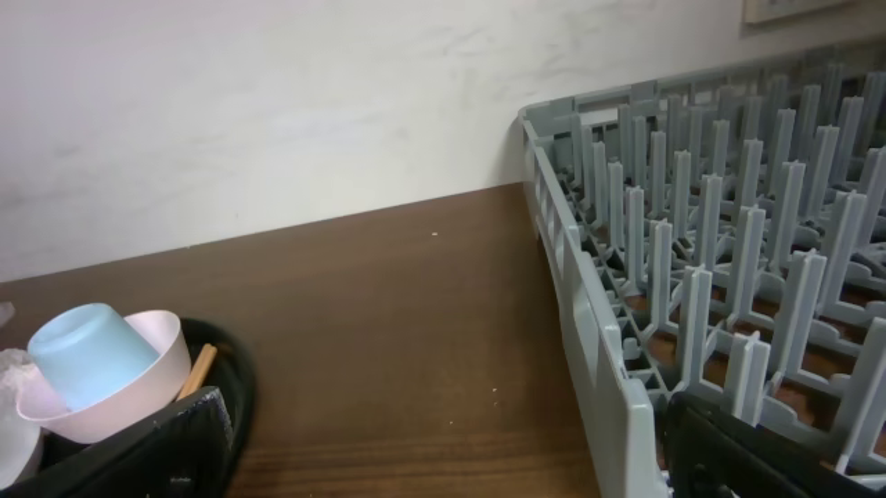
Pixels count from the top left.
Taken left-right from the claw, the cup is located 25.2 centimeters left.
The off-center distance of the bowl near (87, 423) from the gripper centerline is 24.9 centimeters left.
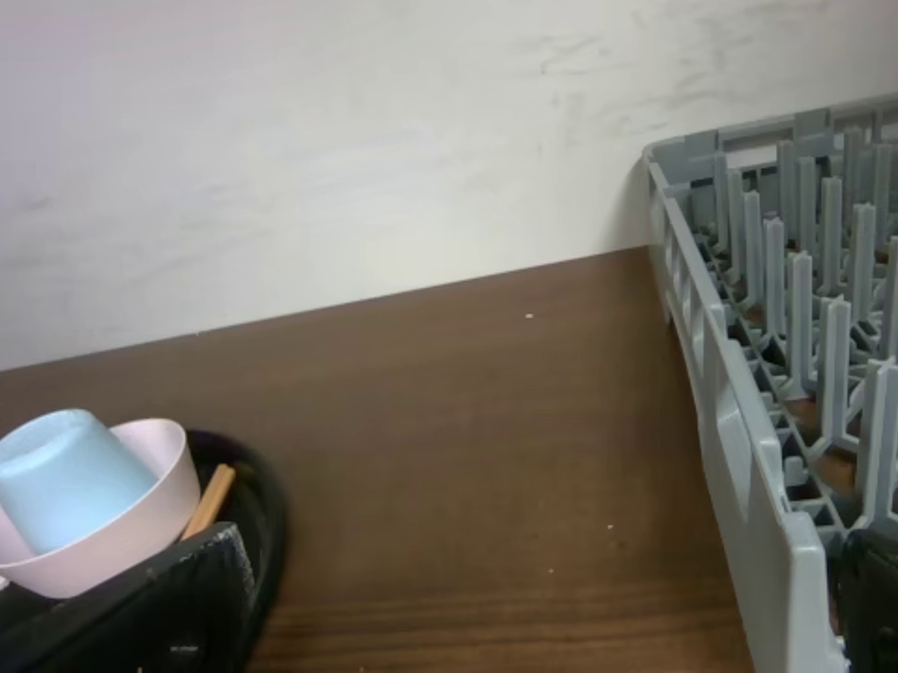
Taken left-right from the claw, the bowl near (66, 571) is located 24.6 centimeters left.
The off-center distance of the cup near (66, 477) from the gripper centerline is 25.1 centimeters left.
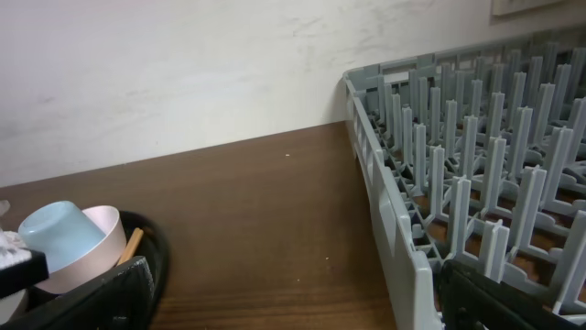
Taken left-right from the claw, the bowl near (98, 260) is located 21.6 centimeters left.
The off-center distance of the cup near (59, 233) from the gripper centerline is 25.2 centimeters left.
